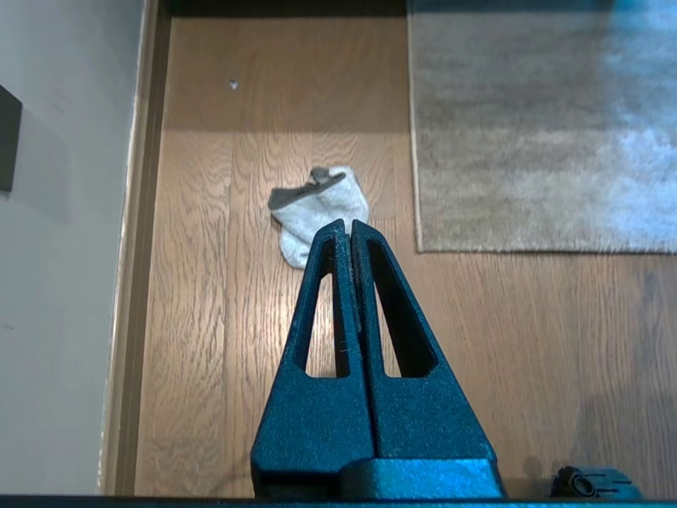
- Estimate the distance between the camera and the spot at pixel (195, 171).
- 0.706 m
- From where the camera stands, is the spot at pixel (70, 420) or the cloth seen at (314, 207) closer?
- the spot at pixel (70, 420)
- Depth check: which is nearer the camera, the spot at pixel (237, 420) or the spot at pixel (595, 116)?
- the spot at pixel (237, 420)
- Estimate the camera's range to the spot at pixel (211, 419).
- 0.635 m
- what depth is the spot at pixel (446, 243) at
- 0.696 m
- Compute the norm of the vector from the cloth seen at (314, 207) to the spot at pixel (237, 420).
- 0.318 m
